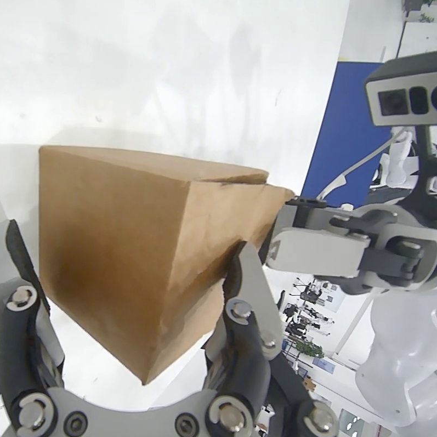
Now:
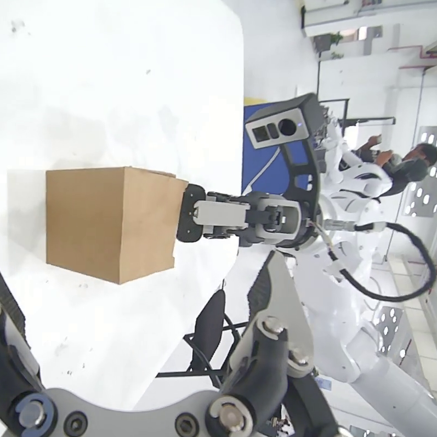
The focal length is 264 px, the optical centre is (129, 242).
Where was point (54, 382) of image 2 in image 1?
hidden
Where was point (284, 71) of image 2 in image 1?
[366, 24]
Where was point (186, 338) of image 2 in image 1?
hidden
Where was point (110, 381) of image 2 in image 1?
[114, 402]
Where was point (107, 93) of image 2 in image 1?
[164, 7]
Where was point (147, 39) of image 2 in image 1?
out of view
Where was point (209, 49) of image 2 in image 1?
out of view
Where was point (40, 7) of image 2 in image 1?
out of view
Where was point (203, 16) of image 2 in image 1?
out of view
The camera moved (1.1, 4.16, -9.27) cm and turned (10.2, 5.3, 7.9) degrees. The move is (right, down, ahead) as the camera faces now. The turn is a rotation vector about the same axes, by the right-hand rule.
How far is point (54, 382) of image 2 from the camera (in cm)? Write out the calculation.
In image 1: hidden, so can't triangulate
Depth ≈ 25.6 cm
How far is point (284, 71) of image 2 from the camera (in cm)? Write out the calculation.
In image 1: (366, 24)
Lens distortion: too large to triangulate
Depth ≈ 424.4 cm
